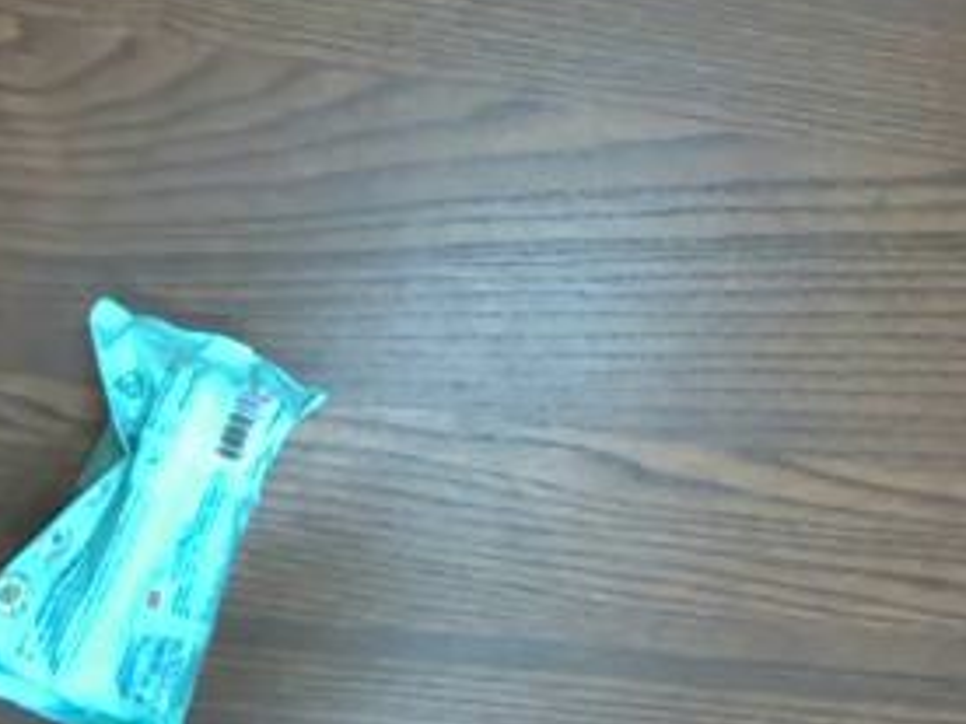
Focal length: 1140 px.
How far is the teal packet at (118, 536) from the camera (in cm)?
33.7
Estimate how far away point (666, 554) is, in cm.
40.3
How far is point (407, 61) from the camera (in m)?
0.420
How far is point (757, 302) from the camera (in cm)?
42.6
